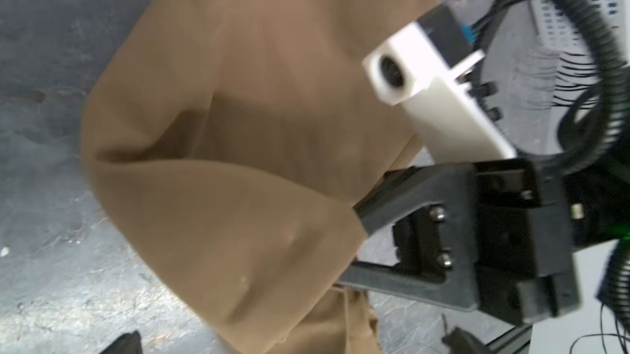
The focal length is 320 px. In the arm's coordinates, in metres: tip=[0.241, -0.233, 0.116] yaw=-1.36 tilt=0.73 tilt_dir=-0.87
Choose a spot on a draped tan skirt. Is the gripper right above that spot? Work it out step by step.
Draped tan skirt: pixel (257, 118)
Where the gripper would land: (171, 231)
Offset right in the picture: about 0.049 m
Offset up in the picture: about 0.057 m
Picture right, in the arm's axes = (cos(yaw), sin(yaw)) = (cos(-1.36), sin(-1.36)) = (0.209, -0.978)
Picture up, in the arm's axes = (-sin(yaw), cos(yaw)) = (0.978, 0.209)
Move = offset right * picture right + offset up * picture up = 0.049 * (0.209, -0.978) + 0.057 * (0.978, 0.209) = (0.066, -0.036) m
Goal = tip + move = (0.241, -0.233) + (0.066, -0.036) = (0.307, -0.269) m
Length of the move = sqrt(0.066^2 + (-0.036)^2) = 0.075 m
Lined up (within 0.02 m)? 0.075 >= 0.02, so no
